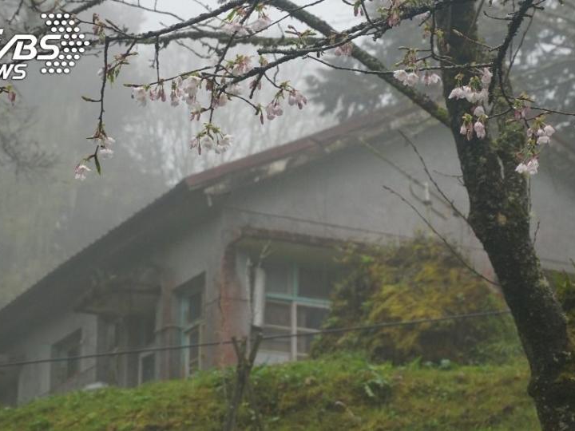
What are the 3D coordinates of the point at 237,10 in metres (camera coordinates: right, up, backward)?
(-0.30, 1.25, -6.42)

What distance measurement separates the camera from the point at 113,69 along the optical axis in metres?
6.28

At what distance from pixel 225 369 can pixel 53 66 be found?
14.6 ft

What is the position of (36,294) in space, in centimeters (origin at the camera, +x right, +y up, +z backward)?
(-522, -164, -2209)

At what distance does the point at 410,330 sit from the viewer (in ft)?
47.5

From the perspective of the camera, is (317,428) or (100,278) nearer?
(317,428)

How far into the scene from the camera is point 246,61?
6539 mm

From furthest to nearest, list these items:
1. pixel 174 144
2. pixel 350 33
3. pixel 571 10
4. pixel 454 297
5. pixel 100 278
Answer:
pixel 174 144 > pixel 571 10 > pixel 100 278 > pixel 454 297 > pixel 350 33

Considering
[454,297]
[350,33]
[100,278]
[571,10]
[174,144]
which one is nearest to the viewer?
[350,33]

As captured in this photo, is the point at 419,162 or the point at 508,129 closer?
the point at 508,129

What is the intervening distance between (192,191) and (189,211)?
4.80 ft

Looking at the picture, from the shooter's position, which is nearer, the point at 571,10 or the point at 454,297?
the point at 454,297

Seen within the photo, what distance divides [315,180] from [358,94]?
8.22 metres

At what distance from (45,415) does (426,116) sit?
9370mm

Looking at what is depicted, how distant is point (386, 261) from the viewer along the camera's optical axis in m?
16.9

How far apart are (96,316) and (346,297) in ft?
22.5

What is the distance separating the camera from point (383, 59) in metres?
27.3

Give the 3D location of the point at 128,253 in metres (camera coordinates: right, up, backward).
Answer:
(-3.10, -0.74, -20.60)

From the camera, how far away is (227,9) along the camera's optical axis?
635 centimetres

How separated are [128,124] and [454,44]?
117ft

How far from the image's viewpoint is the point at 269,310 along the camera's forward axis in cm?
1788

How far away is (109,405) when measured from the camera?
41.8 feet

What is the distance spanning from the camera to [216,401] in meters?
12.1
